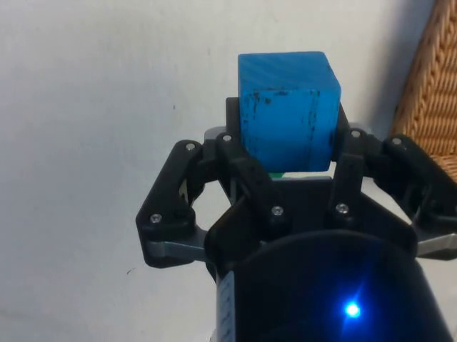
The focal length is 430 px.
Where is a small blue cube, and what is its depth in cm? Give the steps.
Location: (287, 109)
Endpoints: (240, 115), (339, 112)
Apparent span = sqrt((339 - 240)^2 + (115 - 112)^2) = 99 px
Real span: about 4.1 cm
Distance = focal length * real span / apparent span = 430 * 4.1 / 99 = 17.8 cm
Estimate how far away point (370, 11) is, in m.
0.434
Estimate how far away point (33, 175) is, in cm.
48.4
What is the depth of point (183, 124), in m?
0.473
